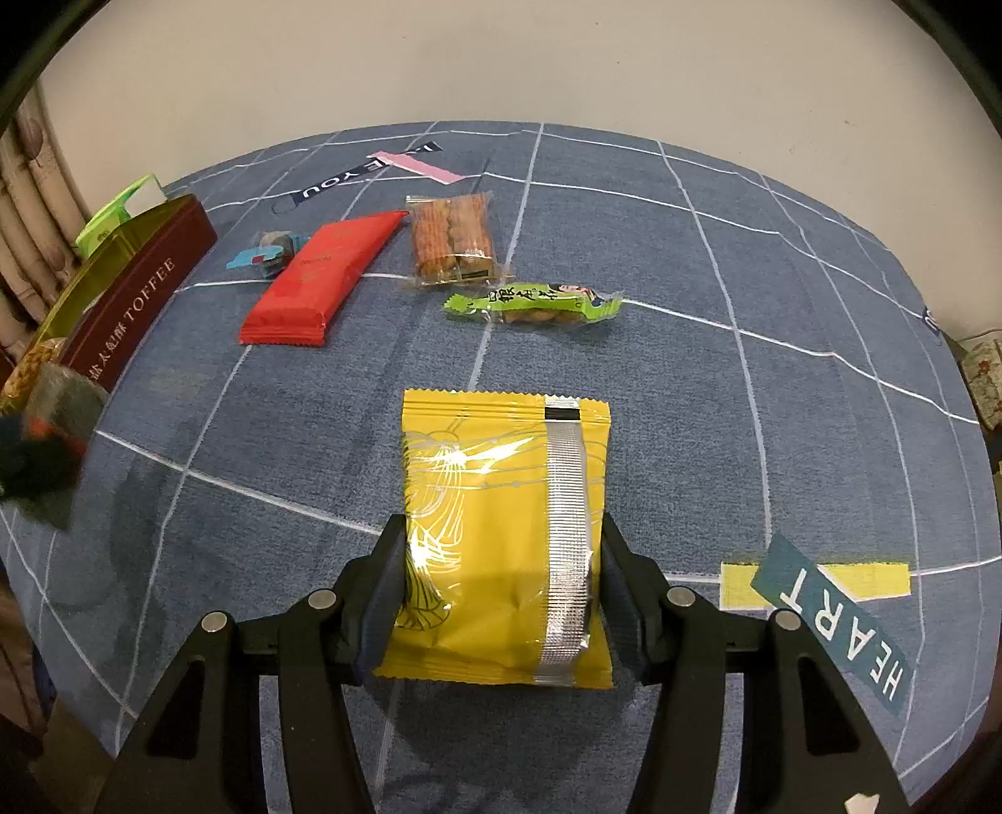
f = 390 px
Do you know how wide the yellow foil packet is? Something like 5.5 centimetres.
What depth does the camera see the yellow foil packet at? 10.5 centimetres.
